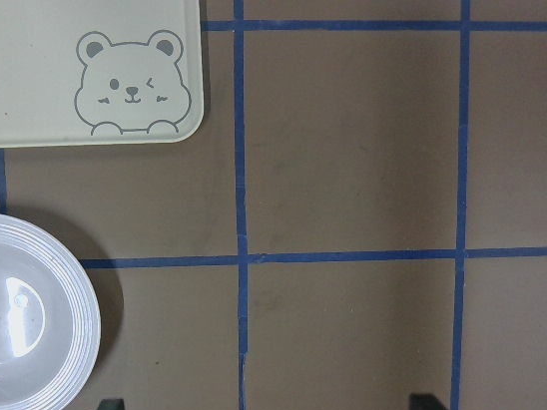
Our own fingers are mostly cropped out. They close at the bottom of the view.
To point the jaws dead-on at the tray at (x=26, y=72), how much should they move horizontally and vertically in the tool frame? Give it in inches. Left by 8.4 inches, up by 7.4 inches.
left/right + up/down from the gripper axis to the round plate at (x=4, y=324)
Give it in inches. Left by 9.7 inches, down by 2.6 inches.
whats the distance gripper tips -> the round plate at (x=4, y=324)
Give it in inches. Around 16.0 inches.
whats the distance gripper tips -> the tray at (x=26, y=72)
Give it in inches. Around 16.8 inches.
